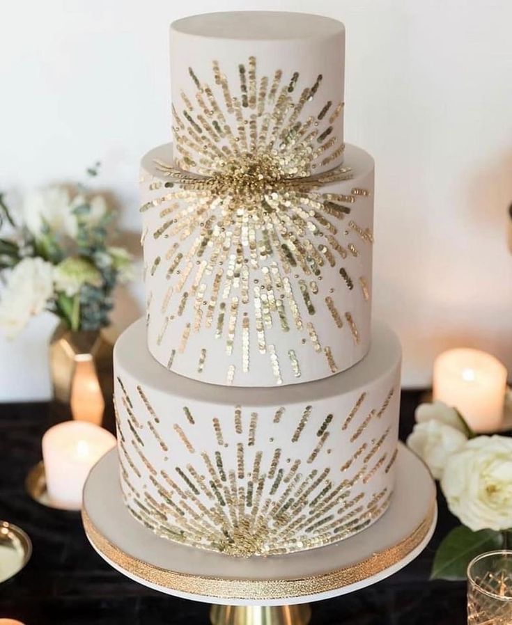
In this image, the depth of the gold metal dish at 40,488 is roughly 1510 mm.
In this image, the depth of the three tiered wedding cake is roughly 1133 mm.
In this image, the depth of the gold cake stand is roughly 1183 mm.
